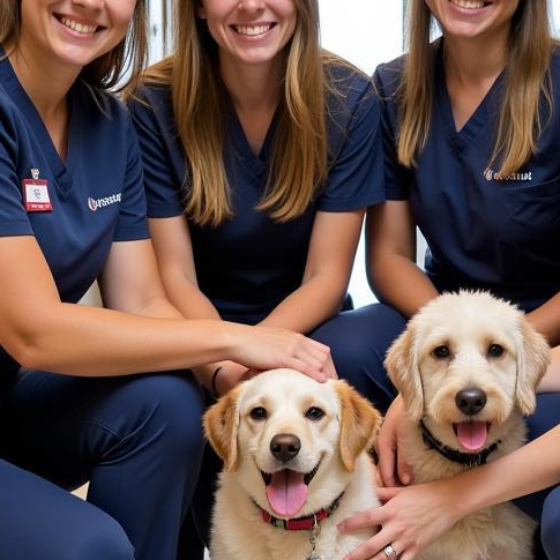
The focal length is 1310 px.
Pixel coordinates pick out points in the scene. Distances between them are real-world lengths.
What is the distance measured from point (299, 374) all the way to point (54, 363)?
337 millimetres

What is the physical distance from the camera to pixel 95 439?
75.5 inches

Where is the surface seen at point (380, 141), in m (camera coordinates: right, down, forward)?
(0.19, -0.26, 2.41)

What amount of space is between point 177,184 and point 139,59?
0.25m

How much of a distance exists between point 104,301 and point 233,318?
304mm

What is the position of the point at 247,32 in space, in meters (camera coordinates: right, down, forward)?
(-0.06, -0.43, 2.28)

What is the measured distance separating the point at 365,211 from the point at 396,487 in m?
0.62

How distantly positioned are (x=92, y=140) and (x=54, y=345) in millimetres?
401

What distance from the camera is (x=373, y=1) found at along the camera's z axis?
13.5 m

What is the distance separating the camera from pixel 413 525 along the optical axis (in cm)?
188

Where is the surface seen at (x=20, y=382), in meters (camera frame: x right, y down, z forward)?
(-0.40, 0.16, 2.07)

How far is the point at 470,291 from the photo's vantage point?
2.16 m

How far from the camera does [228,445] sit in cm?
183

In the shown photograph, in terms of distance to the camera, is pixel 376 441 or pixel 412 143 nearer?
pixel 376 441

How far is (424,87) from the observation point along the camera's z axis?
7.96 ft

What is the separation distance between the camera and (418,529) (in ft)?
6.17

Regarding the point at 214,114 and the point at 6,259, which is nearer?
the point at 6,259

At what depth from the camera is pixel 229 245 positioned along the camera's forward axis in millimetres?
2389

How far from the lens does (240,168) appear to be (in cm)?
238

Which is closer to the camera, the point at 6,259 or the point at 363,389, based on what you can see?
the point at 6,259

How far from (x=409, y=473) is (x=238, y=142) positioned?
2.37ft
